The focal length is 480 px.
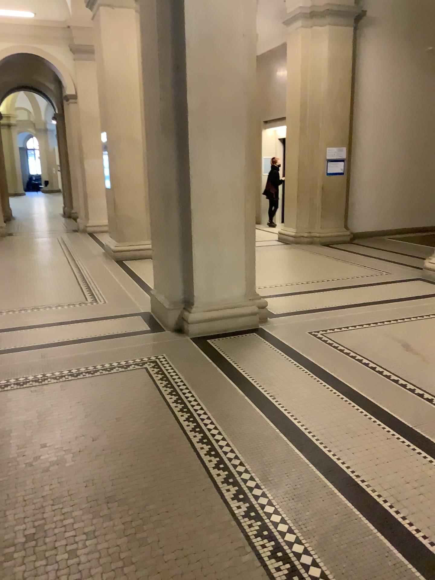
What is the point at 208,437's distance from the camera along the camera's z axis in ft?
8.88

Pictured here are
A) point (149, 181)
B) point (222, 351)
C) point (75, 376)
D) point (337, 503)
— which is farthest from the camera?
point (149, 181)

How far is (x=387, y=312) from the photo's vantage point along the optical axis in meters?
4.86

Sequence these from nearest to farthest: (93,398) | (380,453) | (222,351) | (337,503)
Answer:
1. (337,503)
2. (380,453)
3. (93,398)
4. (222,351)

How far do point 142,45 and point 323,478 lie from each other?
3676 millimetres

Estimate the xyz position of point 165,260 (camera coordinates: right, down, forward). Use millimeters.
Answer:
(-495, -223, 4660)

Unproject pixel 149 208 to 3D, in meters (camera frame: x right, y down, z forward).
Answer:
(-0.64, -0.72, 4.59)

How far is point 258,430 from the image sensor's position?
109 inches

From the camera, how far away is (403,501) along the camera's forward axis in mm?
2152

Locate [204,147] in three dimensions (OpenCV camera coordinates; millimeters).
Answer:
(-109, -1172, 4141)

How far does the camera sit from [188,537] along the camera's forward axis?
1986 millimetres

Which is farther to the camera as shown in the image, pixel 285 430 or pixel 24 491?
pixel 285 430

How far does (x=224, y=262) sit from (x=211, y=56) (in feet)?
5.75

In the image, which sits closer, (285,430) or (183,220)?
(285,430)

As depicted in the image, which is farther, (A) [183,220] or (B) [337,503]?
(A) [183,220]

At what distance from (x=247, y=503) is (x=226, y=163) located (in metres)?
2.92

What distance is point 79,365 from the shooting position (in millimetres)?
3748

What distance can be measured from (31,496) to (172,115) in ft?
10.4

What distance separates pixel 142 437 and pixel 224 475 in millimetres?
584

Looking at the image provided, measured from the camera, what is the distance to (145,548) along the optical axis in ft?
6.33

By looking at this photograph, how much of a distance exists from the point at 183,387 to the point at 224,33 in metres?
2.88

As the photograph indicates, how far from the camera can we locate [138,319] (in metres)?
4.82

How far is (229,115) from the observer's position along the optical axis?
4148mm
